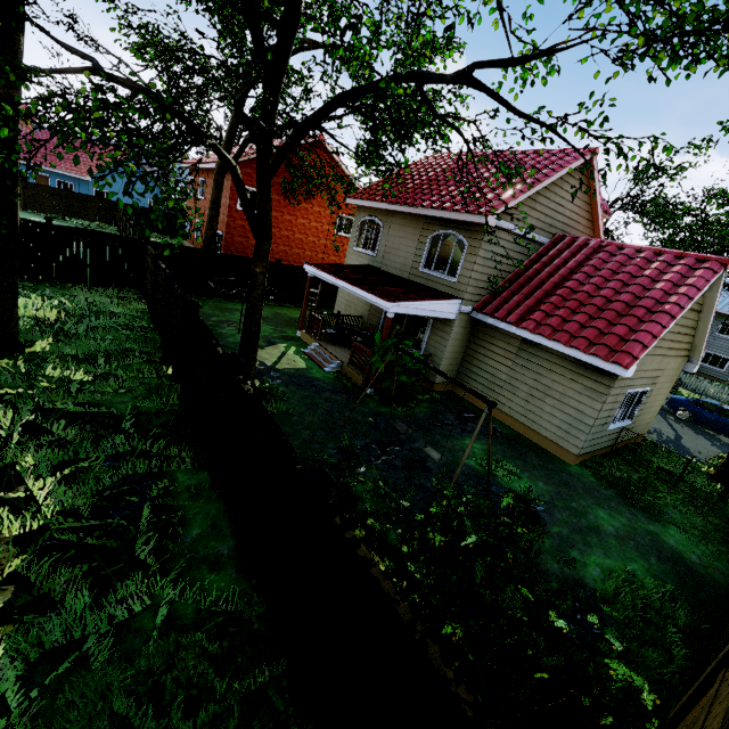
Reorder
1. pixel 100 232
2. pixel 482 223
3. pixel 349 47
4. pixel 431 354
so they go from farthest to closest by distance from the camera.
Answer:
pixel 100 232
pixel 431 354
pixel 482 223
pixel 349 47

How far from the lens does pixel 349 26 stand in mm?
5328

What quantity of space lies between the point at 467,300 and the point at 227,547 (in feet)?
34.9

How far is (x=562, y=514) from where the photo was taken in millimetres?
8305

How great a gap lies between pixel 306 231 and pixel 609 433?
2139cm

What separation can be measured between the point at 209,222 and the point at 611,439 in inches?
820

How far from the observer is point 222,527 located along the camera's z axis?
5.73 m

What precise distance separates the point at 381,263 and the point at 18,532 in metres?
14.3

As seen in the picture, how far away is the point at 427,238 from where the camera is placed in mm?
14070

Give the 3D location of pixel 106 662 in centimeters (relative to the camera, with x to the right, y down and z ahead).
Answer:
(-266, 307, 375)

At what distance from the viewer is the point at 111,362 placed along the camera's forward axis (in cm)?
1005

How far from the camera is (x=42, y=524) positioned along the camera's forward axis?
5.18m

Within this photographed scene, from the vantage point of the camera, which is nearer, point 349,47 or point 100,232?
point 349,47

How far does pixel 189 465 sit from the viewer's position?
6828 mm

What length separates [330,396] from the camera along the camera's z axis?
37.0 feet

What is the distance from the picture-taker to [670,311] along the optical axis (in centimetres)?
984

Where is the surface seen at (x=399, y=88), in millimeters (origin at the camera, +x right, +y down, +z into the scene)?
(1191, -9467, 12492)

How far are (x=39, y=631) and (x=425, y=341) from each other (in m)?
12.4

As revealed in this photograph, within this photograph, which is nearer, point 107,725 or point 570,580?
point 107,725

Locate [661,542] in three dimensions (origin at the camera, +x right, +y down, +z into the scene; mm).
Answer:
(6633, 3985, 8148)

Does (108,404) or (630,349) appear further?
(630,349)

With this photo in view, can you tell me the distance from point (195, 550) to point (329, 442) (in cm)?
401

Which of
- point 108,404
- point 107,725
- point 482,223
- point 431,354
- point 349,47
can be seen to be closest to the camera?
point 107,725
